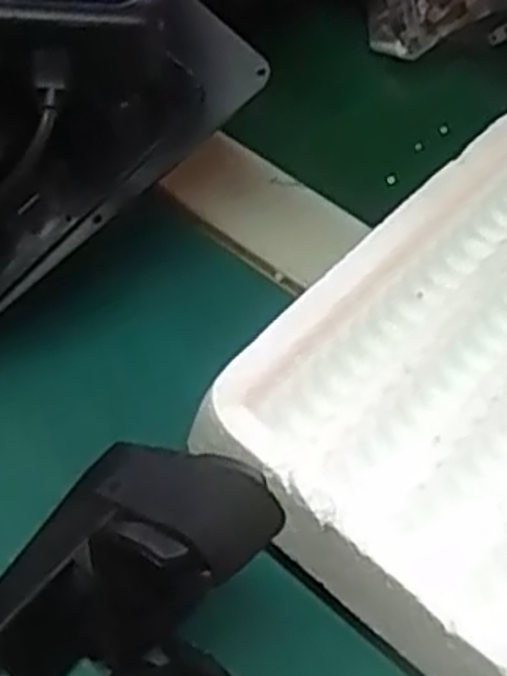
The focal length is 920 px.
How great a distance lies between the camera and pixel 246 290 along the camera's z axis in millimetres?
337

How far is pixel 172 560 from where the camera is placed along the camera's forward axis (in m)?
0.192

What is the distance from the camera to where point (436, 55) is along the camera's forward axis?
42.6 cm

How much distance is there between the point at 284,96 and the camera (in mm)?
414

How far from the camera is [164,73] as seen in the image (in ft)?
0.921

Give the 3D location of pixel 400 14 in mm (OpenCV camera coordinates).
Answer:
(60, -134, 401)

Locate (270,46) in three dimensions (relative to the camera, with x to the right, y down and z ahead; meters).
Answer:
(0.006, -0.119, 0.387)

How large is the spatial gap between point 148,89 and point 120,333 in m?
0.080

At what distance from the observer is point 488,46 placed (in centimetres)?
43.1

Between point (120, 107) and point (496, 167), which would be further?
point (496, 167)

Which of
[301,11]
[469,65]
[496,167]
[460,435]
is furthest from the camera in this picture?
[469,65]

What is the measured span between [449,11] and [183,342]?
0.189 meters

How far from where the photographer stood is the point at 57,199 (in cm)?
28.6

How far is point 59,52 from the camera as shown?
0.252 m

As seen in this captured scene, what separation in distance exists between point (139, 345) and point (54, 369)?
3.0 centimetres

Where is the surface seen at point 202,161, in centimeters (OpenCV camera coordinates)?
(-2.0, -6.5, 34.5)

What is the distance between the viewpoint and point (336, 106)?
1.413 ft

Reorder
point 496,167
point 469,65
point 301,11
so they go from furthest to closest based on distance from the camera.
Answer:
point 469,65 → point 301,11 → point 496,167

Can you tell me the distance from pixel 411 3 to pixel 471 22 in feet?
0.091

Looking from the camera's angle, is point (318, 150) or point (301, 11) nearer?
point (301, 11)

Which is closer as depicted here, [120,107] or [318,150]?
[120,107]

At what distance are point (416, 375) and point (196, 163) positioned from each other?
118mm

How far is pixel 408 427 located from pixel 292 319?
50 millimetres
